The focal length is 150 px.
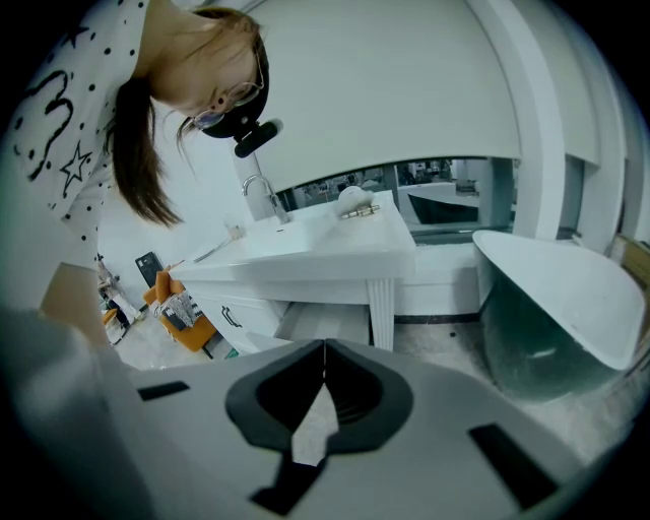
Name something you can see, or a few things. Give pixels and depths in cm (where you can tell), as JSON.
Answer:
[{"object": "bathtub", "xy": [554, 306]}, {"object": "sink", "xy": [306, 249]}, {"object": "faucet", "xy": [279, 210], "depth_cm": 66.4}]

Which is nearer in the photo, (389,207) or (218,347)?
(389,207)

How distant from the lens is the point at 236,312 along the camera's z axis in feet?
1.795

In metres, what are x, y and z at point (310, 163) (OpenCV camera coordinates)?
(-0.084, -0.547, 0.762)

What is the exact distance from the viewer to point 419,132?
1.717ft

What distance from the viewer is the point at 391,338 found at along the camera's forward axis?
336 millimetres

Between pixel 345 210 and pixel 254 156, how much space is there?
786 mm

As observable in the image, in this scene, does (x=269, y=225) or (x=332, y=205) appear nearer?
(x=332, y=205)

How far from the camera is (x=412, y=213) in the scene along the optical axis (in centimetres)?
162.6

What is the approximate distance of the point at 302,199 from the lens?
52.63 inches

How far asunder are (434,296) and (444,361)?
1.195 feet

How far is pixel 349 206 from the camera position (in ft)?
1.706

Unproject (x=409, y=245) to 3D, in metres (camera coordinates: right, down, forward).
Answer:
(0.124, -0.024, 0.208)

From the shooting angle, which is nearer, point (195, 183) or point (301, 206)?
point (195, 183)

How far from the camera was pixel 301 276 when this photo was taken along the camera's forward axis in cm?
27.4

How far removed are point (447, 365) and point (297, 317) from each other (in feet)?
2.717

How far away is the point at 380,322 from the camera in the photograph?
31.5 cm

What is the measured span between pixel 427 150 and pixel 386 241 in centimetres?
70.0
